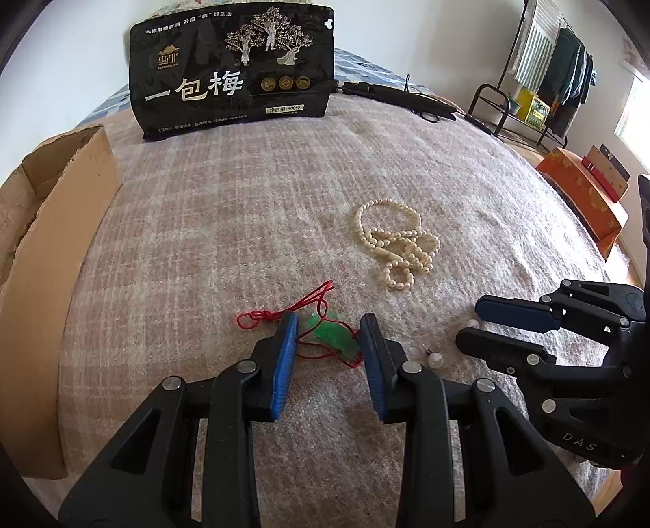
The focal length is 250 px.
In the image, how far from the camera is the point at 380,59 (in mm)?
1250

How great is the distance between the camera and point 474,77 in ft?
4.560

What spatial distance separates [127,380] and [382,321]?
0.141 meters

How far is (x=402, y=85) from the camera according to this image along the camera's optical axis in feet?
1.822

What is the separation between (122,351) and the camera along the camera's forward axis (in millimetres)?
93

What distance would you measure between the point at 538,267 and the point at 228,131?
0.346m

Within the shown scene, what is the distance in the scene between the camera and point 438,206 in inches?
7.75

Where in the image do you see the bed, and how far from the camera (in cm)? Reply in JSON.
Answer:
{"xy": [244, 211], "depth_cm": 16.2}

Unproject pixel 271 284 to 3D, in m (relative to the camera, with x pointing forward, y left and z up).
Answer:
(0.132, 0.030, -0.015)

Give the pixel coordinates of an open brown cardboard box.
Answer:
(53,228)

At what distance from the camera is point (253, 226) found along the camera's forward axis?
156 mm

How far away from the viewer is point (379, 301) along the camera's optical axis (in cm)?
13.5

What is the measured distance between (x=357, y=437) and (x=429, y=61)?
204.8 cm

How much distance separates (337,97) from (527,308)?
1.251ft

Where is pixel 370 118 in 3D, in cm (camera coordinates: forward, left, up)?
(29.8, -6.0, 18.6)

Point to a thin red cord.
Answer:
(269,315)

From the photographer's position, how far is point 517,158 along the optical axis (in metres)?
0.338

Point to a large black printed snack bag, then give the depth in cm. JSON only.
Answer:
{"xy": [232, 69], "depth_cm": 20.3}

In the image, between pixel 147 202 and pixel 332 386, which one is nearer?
pixel 332 386

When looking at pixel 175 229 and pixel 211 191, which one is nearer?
pixel 175 229

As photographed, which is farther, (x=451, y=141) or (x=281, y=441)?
(x=451, y=141)
